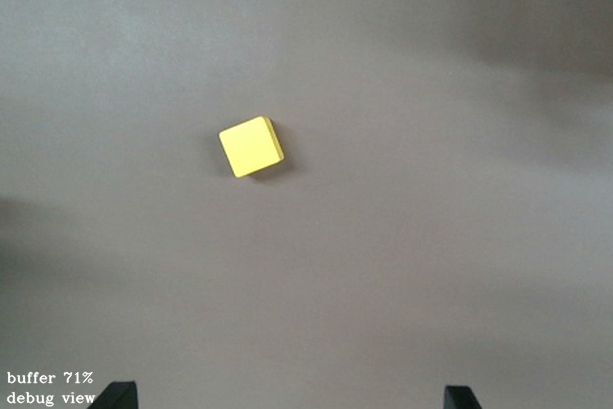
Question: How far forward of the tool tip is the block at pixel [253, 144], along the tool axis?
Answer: 37.7 centimeters

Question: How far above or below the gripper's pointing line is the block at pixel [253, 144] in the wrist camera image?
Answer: up 8.2 centimeters

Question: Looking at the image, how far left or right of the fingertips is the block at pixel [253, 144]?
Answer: left 6.3 centimeters

